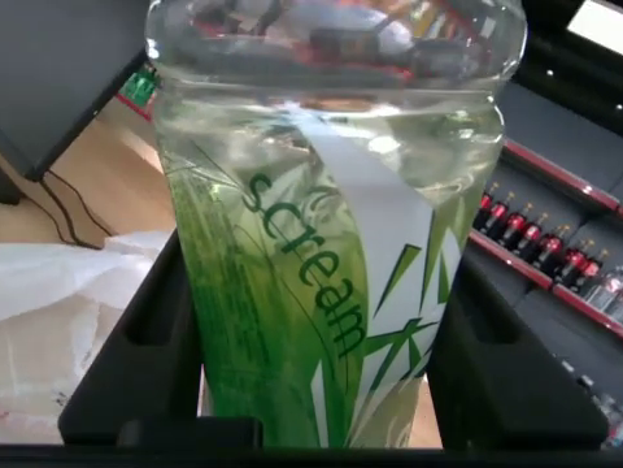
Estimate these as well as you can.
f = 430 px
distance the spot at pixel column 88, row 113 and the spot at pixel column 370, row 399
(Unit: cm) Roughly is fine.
42 cm.
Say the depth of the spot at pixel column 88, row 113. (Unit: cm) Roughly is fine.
40 cm.
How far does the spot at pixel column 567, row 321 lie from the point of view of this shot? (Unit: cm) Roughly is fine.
187 cm.
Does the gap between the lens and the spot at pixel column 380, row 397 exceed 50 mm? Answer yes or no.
Yes.
